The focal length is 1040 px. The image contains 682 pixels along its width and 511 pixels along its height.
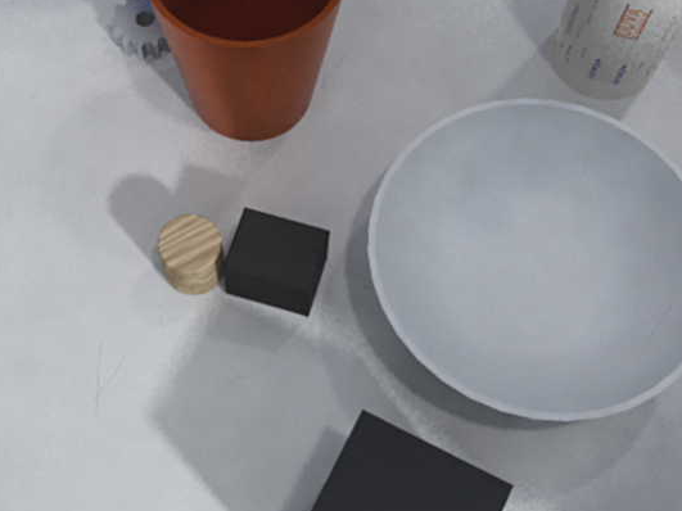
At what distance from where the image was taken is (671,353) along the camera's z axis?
1.442ft

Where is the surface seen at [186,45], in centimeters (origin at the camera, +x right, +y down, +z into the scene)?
(-6.3, -8.6, 42.5)

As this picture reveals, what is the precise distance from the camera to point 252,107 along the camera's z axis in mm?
466

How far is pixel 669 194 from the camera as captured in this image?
468 millimetres

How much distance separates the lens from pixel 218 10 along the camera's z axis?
1.646 ft

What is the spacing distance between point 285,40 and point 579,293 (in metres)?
0.178

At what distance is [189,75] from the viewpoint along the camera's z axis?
457 millimetres

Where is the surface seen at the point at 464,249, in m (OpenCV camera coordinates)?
(0.057, -0.003, 0.483)

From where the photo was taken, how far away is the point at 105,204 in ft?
1.598

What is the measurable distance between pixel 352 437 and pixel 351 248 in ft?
0.398

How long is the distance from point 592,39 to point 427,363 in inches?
7.08

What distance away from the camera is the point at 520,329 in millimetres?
469

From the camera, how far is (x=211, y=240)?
1.483ft

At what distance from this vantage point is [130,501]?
1.418 ft

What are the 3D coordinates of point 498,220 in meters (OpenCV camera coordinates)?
(0.074, -0.017, 0.490)
